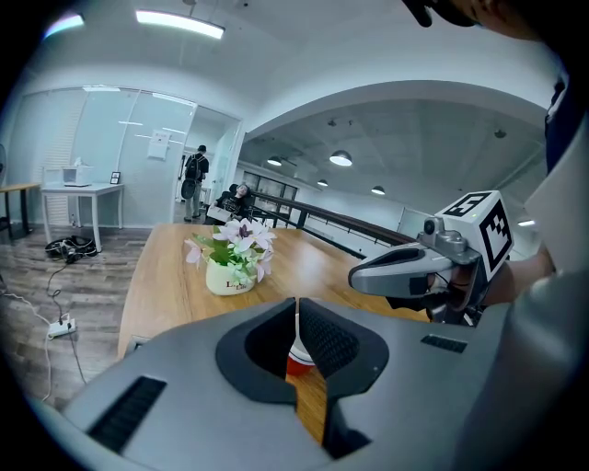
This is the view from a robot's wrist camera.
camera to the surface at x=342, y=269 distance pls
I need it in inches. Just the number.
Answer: 24.6
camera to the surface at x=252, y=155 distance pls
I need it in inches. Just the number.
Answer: 197.1
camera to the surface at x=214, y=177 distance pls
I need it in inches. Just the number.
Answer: 124.4
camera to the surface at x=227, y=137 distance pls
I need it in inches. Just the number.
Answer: 109.4
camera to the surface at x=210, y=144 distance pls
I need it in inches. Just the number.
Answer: 136.9
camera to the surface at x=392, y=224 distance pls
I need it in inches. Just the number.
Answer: 193.6
